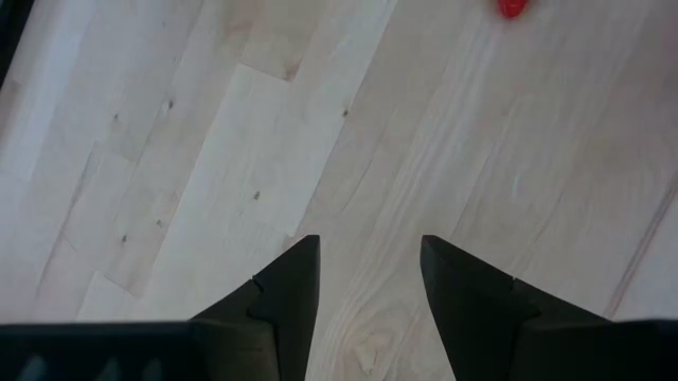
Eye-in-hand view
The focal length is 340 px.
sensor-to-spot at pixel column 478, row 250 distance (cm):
21.0
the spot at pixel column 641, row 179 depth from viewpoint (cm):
19.2
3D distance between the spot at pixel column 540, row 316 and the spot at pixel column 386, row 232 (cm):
16.5
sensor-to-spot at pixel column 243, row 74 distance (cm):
24.9
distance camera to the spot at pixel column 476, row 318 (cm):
7.2
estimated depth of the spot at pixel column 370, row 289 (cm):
22.4
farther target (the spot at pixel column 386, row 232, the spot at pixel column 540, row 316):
spot at pixel column 386, row 232
